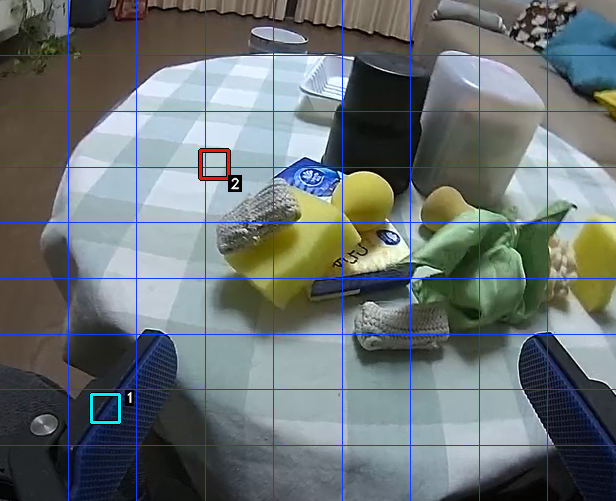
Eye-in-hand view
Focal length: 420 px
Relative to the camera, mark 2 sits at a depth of 37.4 cm.
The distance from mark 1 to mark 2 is 31.9 cm.
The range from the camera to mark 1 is 7.9 cm.
